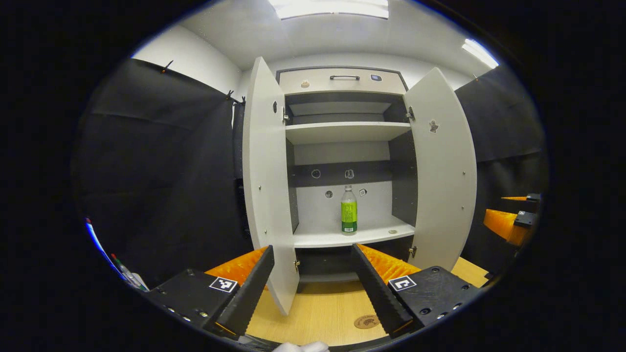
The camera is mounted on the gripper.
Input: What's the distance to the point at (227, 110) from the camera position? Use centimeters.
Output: 94.7 cm
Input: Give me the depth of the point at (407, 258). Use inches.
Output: 20.1 in
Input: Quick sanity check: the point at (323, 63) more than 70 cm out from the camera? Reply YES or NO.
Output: YES
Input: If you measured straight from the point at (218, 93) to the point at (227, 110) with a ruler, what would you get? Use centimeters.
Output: 18.4 cm
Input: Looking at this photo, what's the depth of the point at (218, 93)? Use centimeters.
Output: 80.2 cm
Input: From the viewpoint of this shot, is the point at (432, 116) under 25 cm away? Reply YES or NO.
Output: NO
